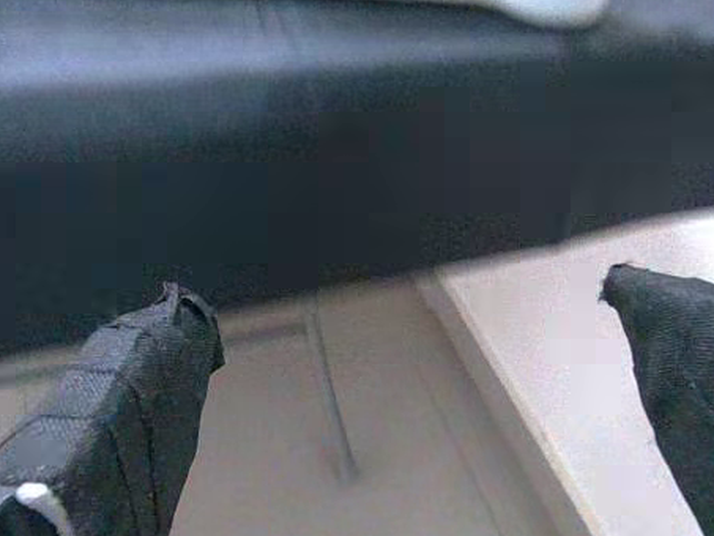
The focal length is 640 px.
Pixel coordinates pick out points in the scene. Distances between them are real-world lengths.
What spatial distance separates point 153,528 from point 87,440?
0.020 metres

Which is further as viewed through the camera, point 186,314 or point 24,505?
point 186,314

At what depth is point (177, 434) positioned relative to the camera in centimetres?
8.7

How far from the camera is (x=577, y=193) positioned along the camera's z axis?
0.272 meters

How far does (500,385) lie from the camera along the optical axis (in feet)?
2.780

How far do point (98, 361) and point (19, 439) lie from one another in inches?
0.53

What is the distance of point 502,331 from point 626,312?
2.469ft

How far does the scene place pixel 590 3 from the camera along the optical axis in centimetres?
24.4

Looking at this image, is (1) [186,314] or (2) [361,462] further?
(2) [361,462]

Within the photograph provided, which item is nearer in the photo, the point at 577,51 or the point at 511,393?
the point at 577,51

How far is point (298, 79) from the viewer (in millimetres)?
207

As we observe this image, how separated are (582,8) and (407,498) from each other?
28.25 inches

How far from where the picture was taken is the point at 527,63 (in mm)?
231

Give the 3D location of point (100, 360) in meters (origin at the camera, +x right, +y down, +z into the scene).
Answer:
(-0.031, 0.011, 0.078)

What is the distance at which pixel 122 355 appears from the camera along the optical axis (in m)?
0.079

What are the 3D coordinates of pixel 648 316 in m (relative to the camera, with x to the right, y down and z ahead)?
(0.043, 0.007, 0.092)

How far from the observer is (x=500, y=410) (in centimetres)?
85.6

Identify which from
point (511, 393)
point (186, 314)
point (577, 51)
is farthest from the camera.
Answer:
point (511, 393)

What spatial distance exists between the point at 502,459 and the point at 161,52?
31.60 inches

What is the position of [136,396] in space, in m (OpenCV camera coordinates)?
(-0.025, 0.015, 0.075)

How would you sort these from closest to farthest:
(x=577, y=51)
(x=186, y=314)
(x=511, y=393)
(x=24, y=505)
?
(x=24, y=505)
(x=186, y=314)
(x=577, y=51)
(x=511, y=393)

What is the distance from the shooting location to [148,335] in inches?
3.30
